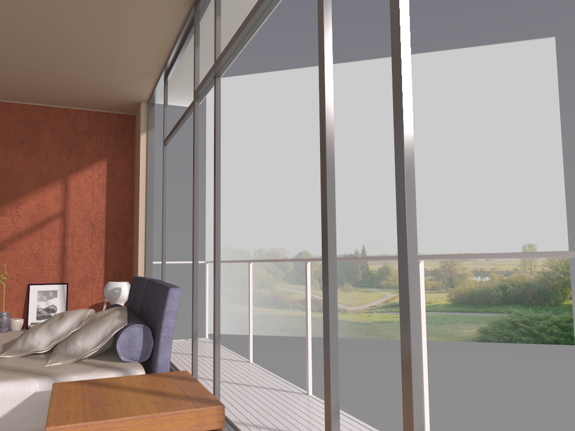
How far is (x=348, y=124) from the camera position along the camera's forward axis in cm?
2305

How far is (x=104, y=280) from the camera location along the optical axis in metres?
6.64

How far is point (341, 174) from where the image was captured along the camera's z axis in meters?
22.9

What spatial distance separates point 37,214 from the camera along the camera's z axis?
6.40 m

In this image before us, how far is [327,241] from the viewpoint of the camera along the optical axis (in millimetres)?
1823

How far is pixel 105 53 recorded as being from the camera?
497 centimetres

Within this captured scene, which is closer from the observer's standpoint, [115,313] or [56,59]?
[115,313]

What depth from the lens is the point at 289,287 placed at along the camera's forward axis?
2316cm

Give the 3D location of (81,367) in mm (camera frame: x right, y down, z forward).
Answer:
(-963, 714, 2331)

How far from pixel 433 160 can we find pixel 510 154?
3.14 metres

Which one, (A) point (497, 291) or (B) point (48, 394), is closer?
(B) point (48, 394)

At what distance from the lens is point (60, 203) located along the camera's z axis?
6.52 metres

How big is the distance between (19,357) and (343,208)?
20.6 metres

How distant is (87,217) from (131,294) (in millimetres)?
3228

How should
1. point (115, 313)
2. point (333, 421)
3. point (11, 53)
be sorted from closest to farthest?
1. point (333, 421)
2. point (115, 313)
3. point (11, 53)

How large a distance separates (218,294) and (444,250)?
63.7 ft

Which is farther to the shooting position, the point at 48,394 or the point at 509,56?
the point at 509,56

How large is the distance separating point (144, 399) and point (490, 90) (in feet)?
73.9

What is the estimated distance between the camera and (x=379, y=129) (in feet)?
74.3

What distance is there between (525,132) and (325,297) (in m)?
21.8

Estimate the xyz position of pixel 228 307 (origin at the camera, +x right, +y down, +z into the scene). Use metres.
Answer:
(-2.85, 4.44, 23.93)

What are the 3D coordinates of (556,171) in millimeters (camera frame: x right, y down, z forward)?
(11040, -1807, 20417)

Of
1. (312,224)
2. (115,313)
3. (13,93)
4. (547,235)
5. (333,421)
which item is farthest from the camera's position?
(312,224)
